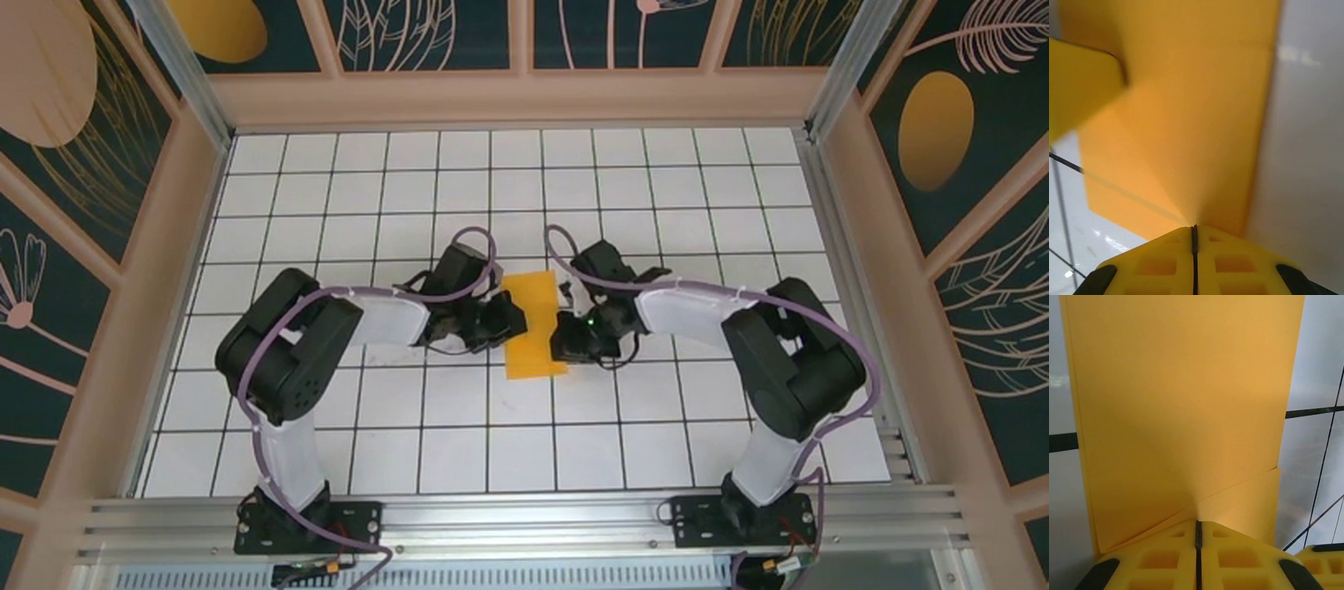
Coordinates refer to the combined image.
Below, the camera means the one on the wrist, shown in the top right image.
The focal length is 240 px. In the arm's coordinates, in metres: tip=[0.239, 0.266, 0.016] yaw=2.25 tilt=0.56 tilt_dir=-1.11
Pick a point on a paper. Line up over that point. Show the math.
Paper: at (1196, 123)
Going straight down, the gripper lands at: (1207, 226)
Error right in the image ≈ -0.004 m
Error up in the image ≈ 0.043 m
Image right, in the arm's axes = (cos(yaw), sin(yaw)) = (cos(2.25), sin(2.25)) = (-0.628, 0.778)
Image up, in the arm's axes = (-sin(yaw), cos(yaw)) = (-0.778, -0.628)
Move = error right × image right + error up × image up = -0.004 × (-0.628, 0.778) + 0.043 × (-0.778, -0.628) = (-0.031, -0.030) m
New position = tip + move = (0.239, 0.266) + (-0.031, -0.030) = (0.208, 0.236) m
Distance to move = √((-0.031)² + (-0.030)²) = 0.043 m
Lined up already (within 0.02 m)? 0.043 ≥ 0.02, so no
